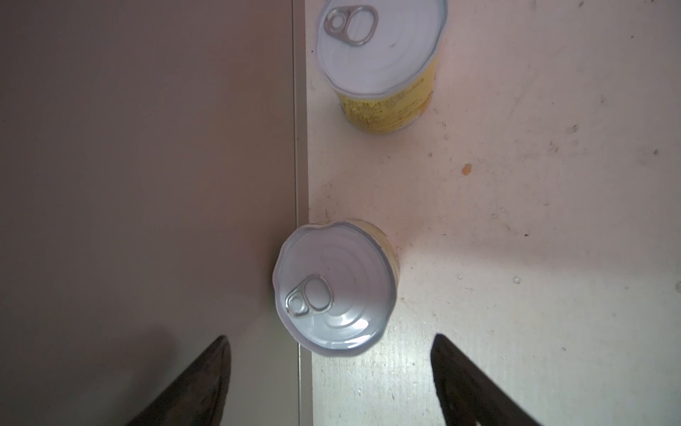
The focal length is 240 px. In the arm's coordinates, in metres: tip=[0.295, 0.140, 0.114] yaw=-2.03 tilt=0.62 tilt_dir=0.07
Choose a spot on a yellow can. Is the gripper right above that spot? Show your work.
Yellow can: pixel (379, 37)
Going straight down, the gripper lands at: (350, 312)
Gap right in the picture ≈ 0.020 m
Gap up in the picture ≈ 0.145 m
Picture right, in the arm's axes = (cos(yaw), sin(yaw)) = (cos(-2.03), sin(-2.03)) = (-0.443, -0.896)
Picture up, in the arm's axes = (-sin(yaw), cos(yaw)) = (0.896, -0.443)
Move = gap right × picture right + gap up × picture up = 0.020 × (-0.443, -0.896) + 0.145 × (0.896, -0.443) = (0.121, -0.082) m
Target = tip + move = (0.295, 0.140) + (0.121, -0.082) = (0.416, 0.058) m
Distance to move = √(0.121² + (-0.082)²) = 0.146 m
Lined up (within 0.02 m)? 0.146 ≥ 0.02, so no
